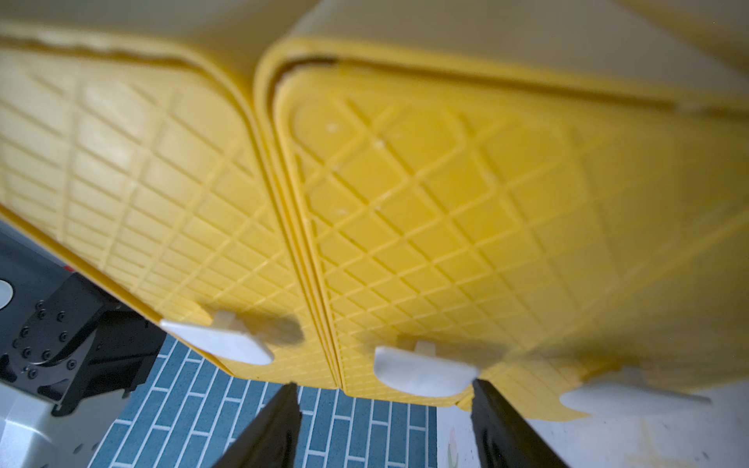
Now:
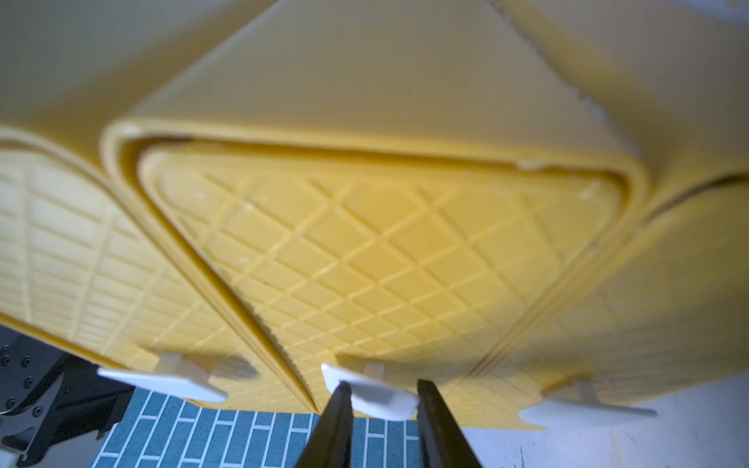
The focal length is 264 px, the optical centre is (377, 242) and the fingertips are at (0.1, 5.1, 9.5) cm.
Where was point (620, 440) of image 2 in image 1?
[651, 428]
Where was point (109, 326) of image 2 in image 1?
[178, 276]
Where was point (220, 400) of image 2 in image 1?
[264, 363]
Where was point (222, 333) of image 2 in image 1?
[289, 290]
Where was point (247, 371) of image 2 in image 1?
[293, 335]
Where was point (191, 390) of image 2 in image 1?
[244, 349]
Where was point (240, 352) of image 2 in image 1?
[296, 313]
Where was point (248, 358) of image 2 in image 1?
[301, 320]
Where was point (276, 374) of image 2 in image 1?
[321, 341]
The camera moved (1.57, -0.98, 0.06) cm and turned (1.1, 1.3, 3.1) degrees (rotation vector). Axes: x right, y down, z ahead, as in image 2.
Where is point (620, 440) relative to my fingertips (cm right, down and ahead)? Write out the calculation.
In image 1: (651, 428)
Lens distortion: small
Corrected for the turn = (651, 428) rotated by (-1.1, -1.3, -3.1) degrees = (652, 416)
Parallax in x = 652 - 620 = 32 px
Pixels from centre = 652 - 377 = 275 px
Depth = (focal length × move right - pixels from centre × move ahead) / parallax = (264 × 1.57 - 275 × 0.06) / 32 = (414.48 - 16.5) / 32 = 397.98 / 32 = 12.4 cm
Right of the camera ≈ 11.5 cm
Down from the camera ≈ 8.7 cm
Offset = (right, down, depth) - fingertips = (11.5, 8.7, 12.4) - (0.1, 5.1, 9.5) = (11.4, 3.6, 2.9) cm
Would the fingertips close on that exact spot? no
